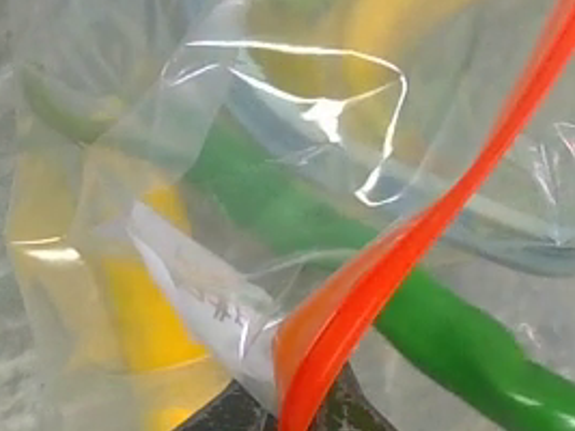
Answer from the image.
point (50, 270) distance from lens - 40.3 centimetres.
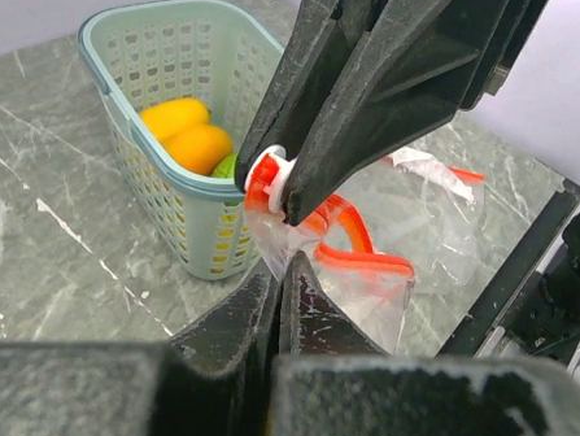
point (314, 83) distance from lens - 13.1 centimetres.
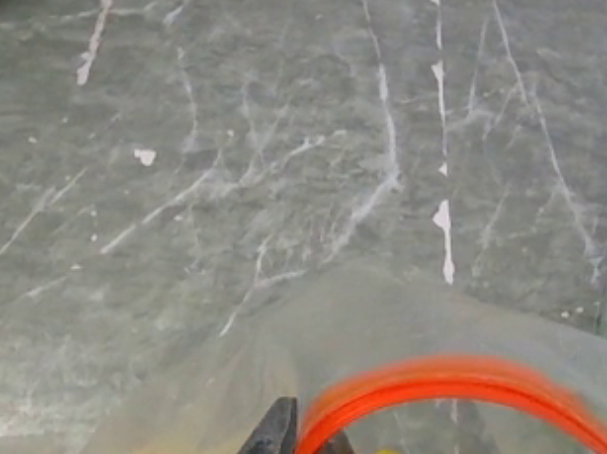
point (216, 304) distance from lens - 41.0 centimetres.
